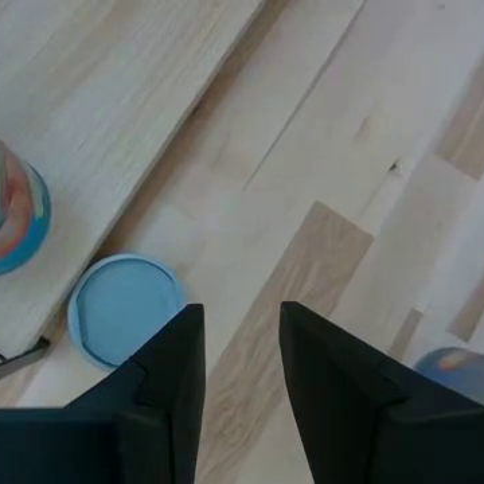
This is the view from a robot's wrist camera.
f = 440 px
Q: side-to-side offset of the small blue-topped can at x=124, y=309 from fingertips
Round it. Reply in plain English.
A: 2 inches left or so.
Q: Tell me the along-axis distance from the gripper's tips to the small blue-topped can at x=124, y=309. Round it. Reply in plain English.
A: Around 5 inches forward.
